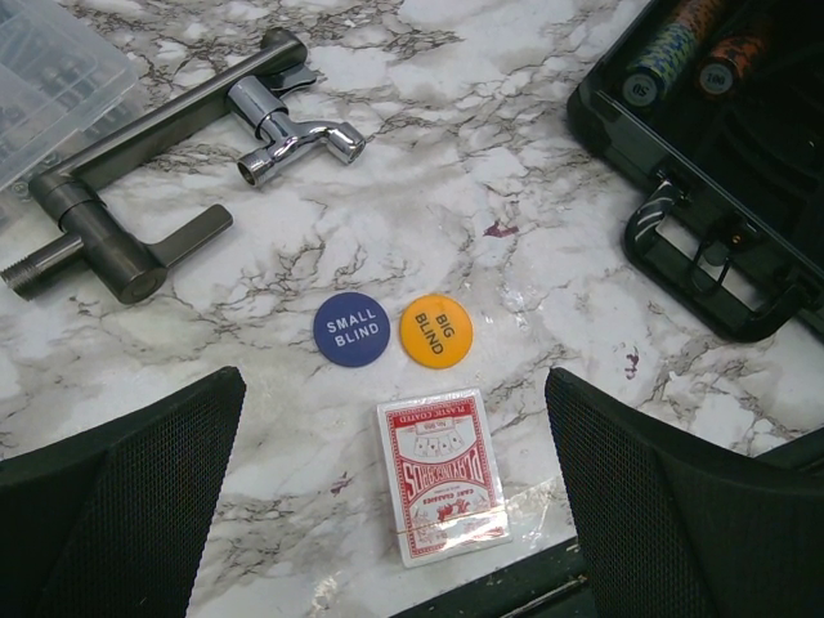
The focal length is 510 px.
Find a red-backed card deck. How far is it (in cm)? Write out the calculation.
Location: (444, 482)
Opposite edges: (426, 396), (458, 553)
Size in pixels = sqrt((458 - 426)^2 + (553 - 396)^2) = 160 px
True size ≈ 8.8 cm
Distance from the camera = focal length * true size / size in pixels = 510 * 8.8 / 160 = 28.1 cm
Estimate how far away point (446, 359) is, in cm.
32.4
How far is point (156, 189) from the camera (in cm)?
31.3
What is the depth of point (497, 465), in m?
0.32
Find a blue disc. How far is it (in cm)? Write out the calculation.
Location: (350, 327)
Opposite edges: (313, 329), (389, 329)
Size in pixels = 389 - 313 = 76 px
True size ≈ 4.7 cm
Distance from the camera = focal length * true size / size in pixels = 510 * 4.7 / 76 = 31.5 cm
